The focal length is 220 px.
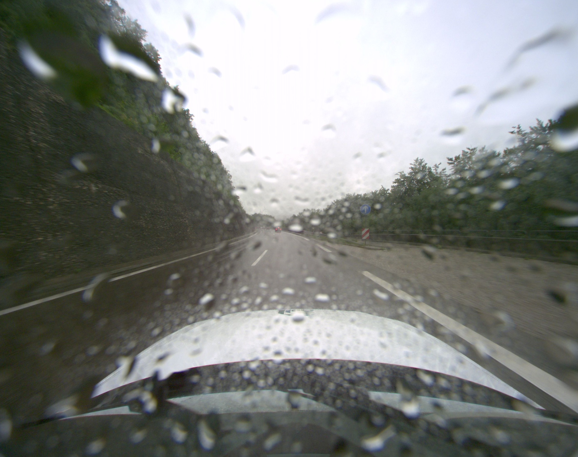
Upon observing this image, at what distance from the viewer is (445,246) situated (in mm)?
14844

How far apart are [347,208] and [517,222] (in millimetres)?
11726

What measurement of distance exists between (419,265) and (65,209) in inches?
504

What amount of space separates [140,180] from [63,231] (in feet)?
18.7

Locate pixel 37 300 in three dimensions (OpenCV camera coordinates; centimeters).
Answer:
(-567, 161, 479)

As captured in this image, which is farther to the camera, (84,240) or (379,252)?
(379,252)

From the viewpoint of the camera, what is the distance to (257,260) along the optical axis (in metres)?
9.92

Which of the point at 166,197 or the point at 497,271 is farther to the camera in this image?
the point at 166,197

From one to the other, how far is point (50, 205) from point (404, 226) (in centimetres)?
3232

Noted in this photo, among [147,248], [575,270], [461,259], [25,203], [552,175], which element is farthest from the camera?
[552,175]

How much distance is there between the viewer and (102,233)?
8.40m

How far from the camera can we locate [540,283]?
18.3ft

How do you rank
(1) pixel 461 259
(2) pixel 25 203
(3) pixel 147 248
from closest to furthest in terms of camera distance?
1. (2) pixel 25 203
2. (1) pixel 461 259
3. (3) pixel 147 248

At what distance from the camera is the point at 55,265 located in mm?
6485

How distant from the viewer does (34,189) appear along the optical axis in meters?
6.54

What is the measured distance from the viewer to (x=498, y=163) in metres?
23.4

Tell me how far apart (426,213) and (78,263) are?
28.1 meters

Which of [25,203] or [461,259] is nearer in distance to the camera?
[25,203]

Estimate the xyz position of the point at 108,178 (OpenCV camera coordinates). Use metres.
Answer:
(-8.24, -2.16, 9.64)

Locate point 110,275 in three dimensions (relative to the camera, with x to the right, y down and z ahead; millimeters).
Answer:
(-6236, 1608, 7370)

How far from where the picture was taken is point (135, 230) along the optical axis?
1030cm

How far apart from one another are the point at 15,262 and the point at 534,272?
587 inches

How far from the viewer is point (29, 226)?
242 inches
